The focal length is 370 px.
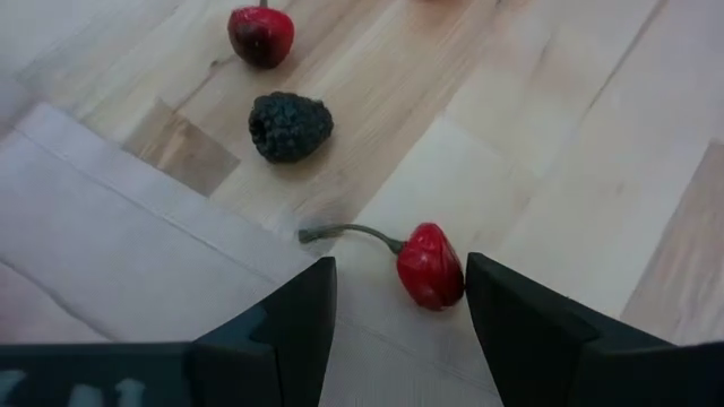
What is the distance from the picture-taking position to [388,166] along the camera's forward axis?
0.418 feet

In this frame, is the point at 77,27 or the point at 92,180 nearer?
the point at 92,180

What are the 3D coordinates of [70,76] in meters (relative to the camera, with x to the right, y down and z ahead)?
(-0.108, -0.048, 0.133)

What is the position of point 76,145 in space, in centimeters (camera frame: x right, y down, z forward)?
(-9.7, -2.1, 12.2)

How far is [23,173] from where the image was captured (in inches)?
4.62

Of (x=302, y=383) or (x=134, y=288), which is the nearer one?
(x=302, y=383)

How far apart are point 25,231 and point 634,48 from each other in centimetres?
22.8

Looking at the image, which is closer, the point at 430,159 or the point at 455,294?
the point at 455,294

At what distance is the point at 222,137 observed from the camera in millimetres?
128

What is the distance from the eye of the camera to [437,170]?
0.13 metres

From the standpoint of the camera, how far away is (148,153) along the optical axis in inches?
4.89

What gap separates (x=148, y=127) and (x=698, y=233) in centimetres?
19.5

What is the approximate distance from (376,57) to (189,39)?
0.237 feet

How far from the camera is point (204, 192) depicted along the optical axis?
4.71 inches

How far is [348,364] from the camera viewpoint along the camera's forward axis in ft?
0.34

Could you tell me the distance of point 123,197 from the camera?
11.7 centimetres

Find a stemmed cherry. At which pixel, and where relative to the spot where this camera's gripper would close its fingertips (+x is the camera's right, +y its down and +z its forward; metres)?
(428, 263), offset (0.008, -0.003, -0.005)

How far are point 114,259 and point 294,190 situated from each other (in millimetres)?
58
